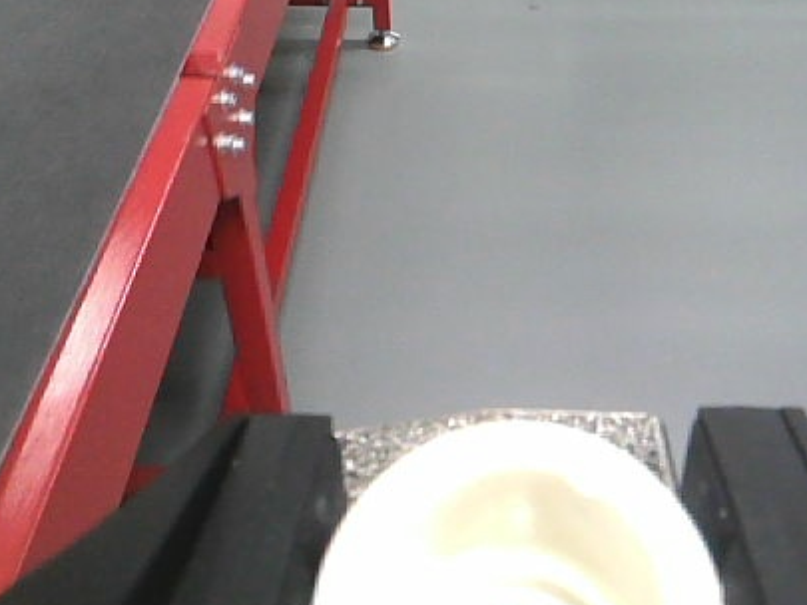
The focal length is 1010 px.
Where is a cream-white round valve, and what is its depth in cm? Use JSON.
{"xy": [521, 554], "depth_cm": 13.8}
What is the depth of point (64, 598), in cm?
8.5
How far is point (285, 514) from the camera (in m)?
0.102
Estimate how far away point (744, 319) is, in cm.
169.7
